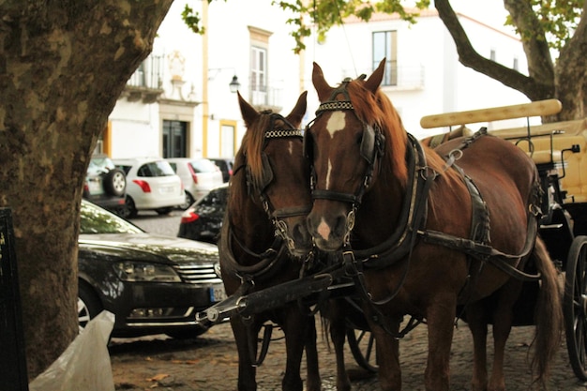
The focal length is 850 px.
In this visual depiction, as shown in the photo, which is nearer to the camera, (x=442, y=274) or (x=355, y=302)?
(x=442, y=274)

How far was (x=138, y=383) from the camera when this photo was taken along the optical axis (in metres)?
6.54

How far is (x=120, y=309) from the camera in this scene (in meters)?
7.22

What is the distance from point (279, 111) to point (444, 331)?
3192 centimetres

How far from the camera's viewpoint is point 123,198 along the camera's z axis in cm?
2128

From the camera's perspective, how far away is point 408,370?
271 inches

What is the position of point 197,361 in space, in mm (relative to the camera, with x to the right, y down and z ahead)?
(-846, 1461, 7512)

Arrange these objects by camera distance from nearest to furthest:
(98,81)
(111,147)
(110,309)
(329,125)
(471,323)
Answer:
(329,125), (98,81), (471,323), (110,309), (111,147)

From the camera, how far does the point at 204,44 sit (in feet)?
102

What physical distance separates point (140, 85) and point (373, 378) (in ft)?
75.9

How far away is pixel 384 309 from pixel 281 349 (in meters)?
3.76

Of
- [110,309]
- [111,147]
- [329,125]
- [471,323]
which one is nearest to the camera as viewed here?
[329,125]

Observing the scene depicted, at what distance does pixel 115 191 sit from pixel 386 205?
1728 centimetres

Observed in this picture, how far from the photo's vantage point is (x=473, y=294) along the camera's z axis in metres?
4.95

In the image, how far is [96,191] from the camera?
20.8m

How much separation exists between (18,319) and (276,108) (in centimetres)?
3147

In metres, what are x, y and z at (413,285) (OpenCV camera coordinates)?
(0.62, 0.46, 4.39)

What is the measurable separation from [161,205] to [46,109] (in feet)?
60.4

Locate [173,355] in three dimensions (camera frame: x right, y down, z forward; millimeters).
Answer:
(-1088, 1460, 7770)

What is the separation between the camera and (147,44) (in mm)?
5090

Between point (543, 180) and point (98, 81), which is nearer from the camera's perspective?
point (98, 81)

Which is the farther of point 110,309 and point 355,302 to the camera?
point 110,309

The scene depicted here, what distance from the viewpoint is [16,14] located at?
460 cm
